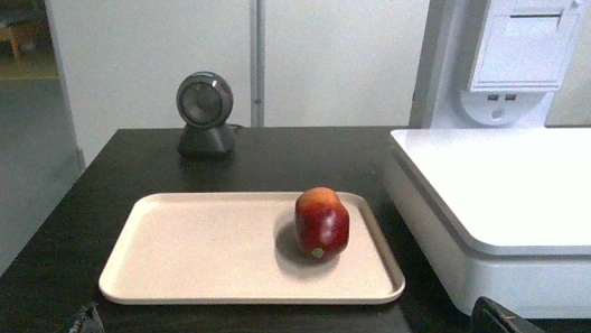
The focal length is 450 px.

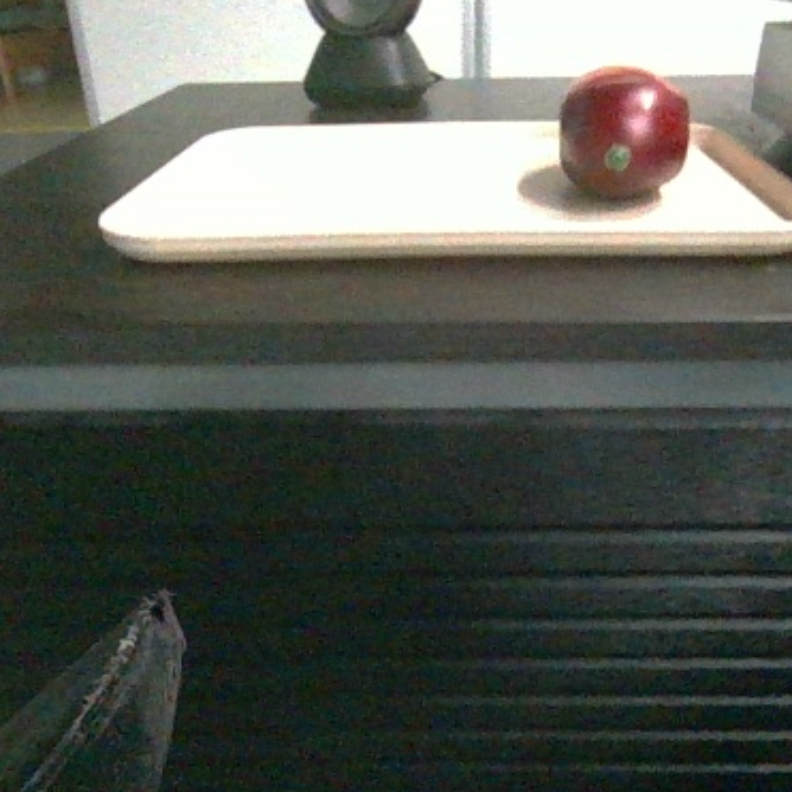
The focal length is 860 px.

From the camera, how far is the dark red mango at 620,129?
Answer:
38.1 centimeters
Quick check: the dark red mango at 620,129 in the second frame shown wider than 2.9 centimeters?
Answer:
Yes
